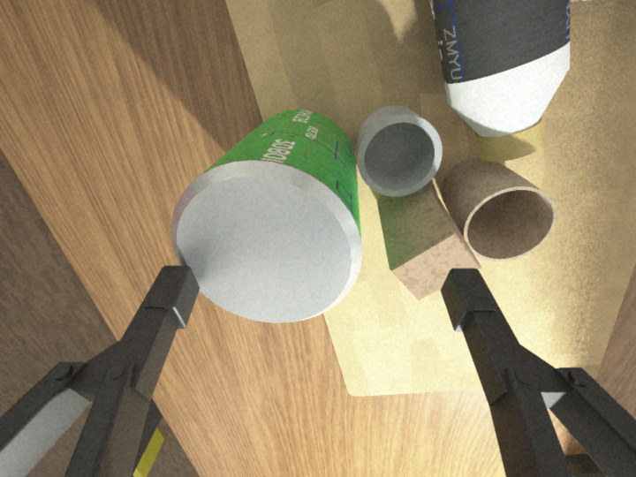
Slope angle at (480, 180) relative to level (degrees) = 89
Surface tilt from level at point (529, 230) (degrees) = 89
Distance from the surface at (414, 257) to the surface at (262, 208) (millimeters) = 77
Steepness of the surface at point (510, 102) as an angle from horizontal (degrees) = 34
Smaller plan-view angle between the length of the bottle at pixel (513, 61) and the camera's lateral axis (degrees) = 68
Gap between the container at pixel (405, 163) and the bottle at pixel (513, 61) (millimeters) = 13
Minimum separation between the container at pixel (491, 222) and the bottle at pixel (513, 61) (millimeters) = 7
